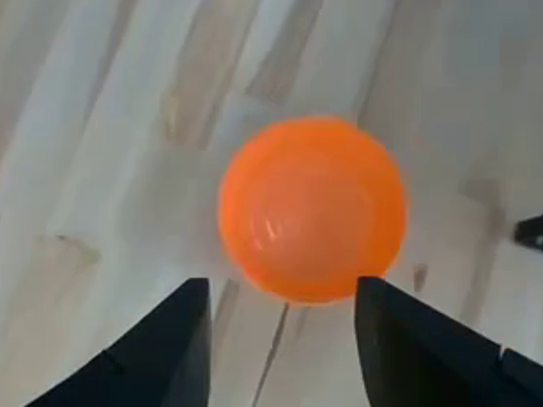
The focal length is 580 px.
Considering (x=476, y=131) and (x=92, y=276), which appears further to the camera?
(x=476, y=131)

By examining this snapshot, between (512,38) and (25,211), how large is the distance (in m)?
0.384

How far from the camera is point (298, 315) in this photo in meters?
0.397

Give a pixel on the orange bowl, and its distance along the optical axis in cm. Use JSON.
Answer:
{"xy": [310, 206], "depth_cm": 40.9}

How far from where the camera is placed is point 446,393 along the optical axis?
0.074 meters

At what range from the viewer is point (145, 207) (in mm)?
401

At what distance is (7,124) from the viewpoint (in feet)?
1.317

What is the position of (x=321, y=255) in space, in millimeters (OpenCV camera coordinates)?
(34, 36, 403)

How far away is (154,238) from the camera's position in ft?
1.304

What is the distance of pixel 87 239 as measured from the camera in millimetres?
392

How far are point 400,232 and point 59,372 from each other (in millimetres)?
246

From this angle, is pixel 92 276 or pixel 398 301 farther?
pixel 92 276

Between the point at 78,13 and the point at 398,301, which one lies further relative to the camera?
the point at 78,13

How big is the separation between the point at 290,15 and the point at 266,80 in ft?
0.185

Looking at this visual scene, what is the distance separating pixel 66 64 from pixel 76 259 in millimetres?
143

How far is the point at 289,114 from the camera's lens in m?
0.424

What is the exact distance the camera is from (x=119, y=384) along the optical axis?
2.55 inches

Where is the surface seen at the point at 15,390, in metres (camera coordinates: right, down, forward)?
(-0.170, 0.123, 0.369)
